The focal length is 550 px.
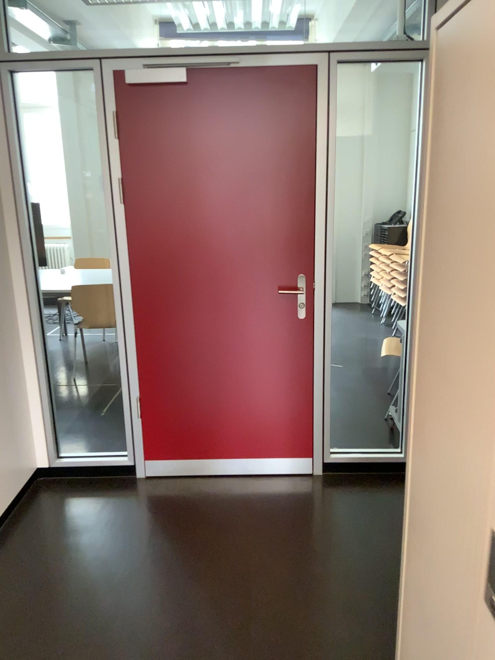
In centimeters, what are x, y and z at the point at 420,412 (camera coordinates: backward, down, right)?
(-125, 20, 40)

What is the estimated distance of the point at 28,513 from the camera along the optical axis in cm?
273

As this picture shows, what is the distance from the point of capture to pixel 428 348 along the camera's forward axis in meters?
1.15

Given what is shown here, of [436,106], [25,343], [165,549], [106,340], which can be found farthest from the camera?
[106,340]

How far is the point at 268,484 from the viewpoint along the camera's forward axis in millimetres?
2953

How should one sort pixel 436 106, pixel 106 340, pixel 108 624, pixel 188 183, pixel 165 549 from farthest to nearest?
1. pixel 106 340
2. pixel 188 183
3. pixel 165 549
4. pixel 108 624
5. pixel 436 106

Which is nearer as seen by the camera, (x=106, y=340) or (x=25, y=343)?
(x=25, y=343)

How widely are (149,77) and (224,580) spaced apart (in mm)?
2240

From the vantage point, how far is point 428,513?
46.7 inches

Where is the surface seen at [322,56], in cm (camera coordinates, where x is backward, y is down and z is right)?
(-250, -122, 35)

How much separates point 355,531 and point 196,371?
3.64ft

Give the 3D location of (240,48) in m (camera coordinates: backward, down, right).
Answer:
(-2.50, -1.25, -0.03)

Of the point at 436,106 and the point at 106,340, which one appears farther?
the point at 106,340

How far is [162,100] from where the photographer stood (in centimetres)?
257

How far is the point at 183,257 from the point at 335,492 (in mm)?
1454

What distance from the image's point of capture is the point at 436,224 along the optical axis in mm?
1104

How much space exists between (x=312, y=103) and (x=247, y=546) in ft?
6.75

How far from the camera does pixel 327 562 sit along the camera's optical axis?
2.34 m

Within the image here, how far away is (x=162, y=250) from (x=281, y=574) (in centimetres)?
160

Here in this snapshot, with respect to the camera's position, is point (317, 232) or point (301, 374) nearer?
point (317, 232)

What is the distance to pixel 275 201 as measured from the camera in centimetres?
267

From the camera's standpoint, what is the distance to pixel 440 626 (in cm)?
108

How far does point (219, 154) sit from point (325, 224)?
24.0 inches
